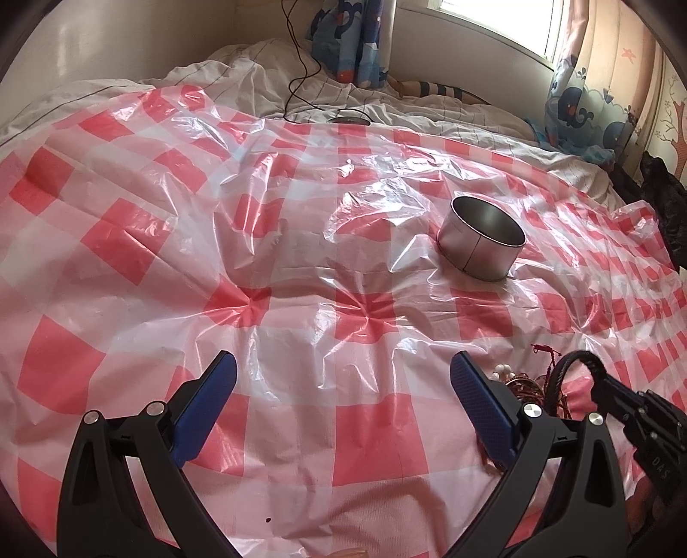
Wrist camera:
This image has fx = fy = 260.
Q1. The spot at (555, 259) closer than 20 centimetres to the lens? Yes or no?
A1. No.

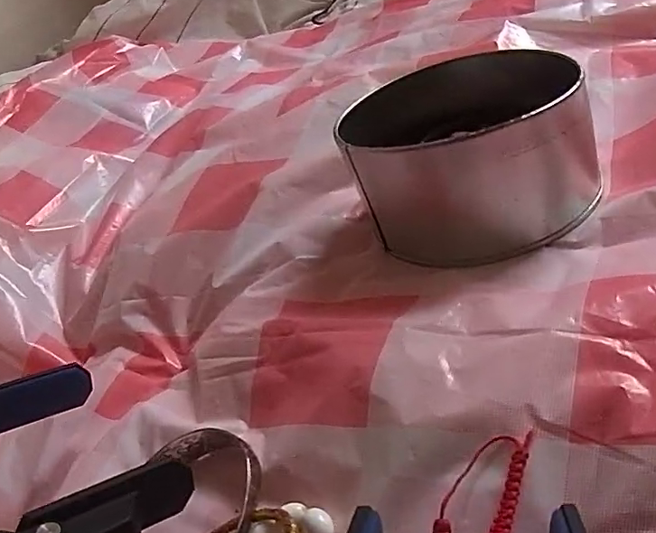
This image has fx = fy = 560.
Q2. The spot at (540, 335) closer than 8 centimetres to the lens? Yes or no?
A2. No.

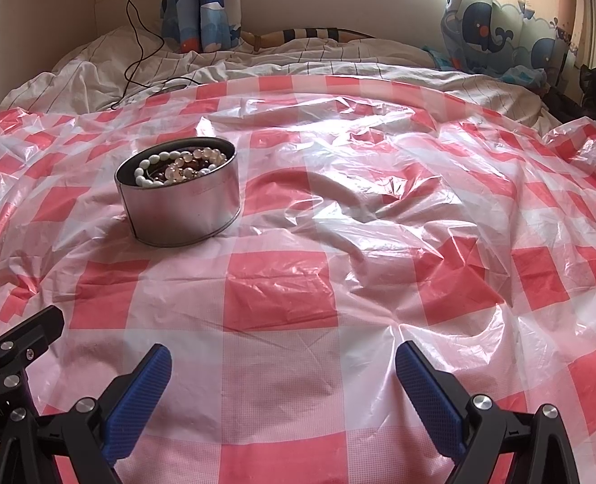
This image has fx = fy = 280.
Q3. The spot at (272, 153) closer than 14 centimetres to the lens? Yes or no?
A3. No.

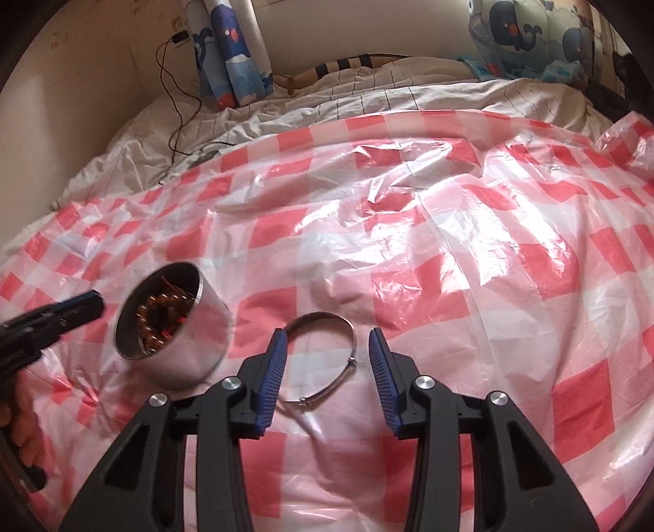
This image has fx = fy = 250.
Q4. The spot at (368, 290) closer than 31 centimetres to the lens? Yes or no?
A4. Yes.

